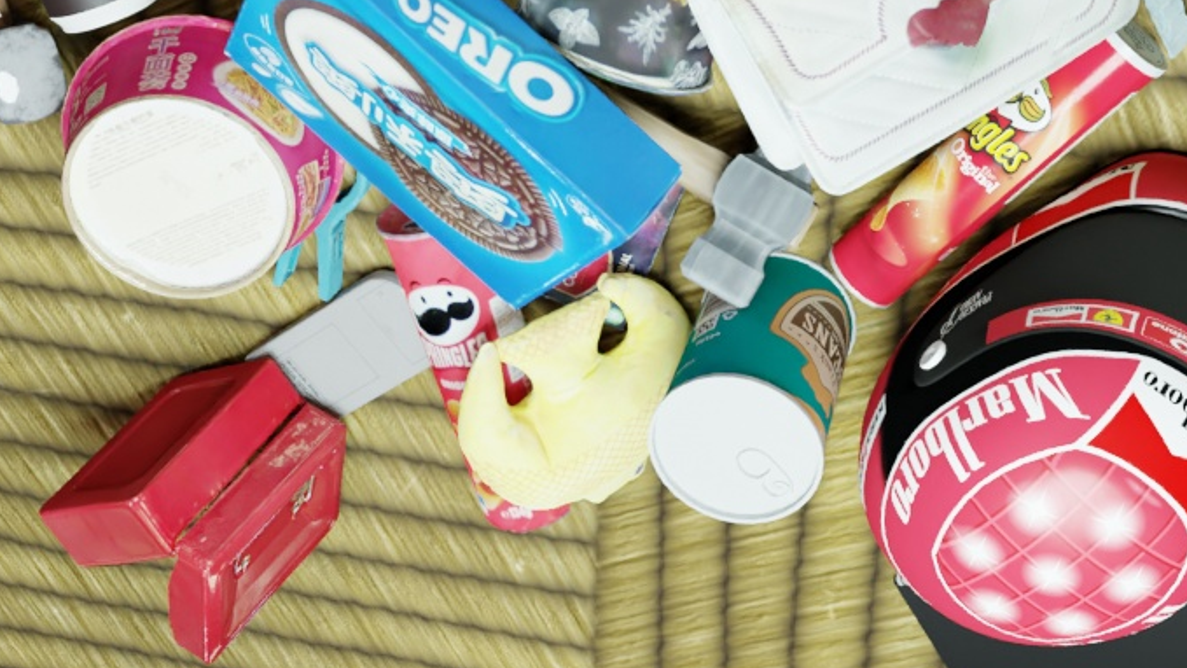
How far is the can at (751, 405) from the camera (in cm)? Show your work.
Opposite edges: (780, 253), (718, 520)
Physical size across the view ≈ 16.4 cm
Size in pixels = √((780 - 718)² + (520 - 253)²) = 274 px
Focal length ≈ 1600 px
Depth = focal length × physical size / size in pixels = 1600 × 16.4 / 274 = 95.8 cm
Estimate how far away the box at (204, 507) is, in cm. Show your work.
Opposite edges: (266, 354), (80, 565)
Physical size across the view ≈ 19.2 cm
Size in pixels = √((266 - 80)² + (565 - 354)²) = 281 px
Depth = focal length × physical size / size in pixels = 1600 × 19.2 / 281 = 109.3 cm
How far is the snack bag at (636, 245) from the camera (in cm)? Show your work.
Opposite edges: (643, 111), (560, 303)
Physical size across the view ≈ 13.1 cm
Size in pixels = √((643 - 560)² + (303 - 111)²) = 209 px
Depth = focal length × physical size / size in pixels = 1600 × 13.1 / 209 = 100.3 cm
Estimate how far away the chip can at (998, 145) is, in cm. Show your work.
Opposite edges: (843, 286), (1148, 26)
Physical size across the view ≈ 22.6 cm
Size in pixels = √((1148 - 843)² + (286 - 26)²) = 401 px
Depth = focal length × physical size / size in pixels = 1600 × 22.6 / 401 = 90.2 cm
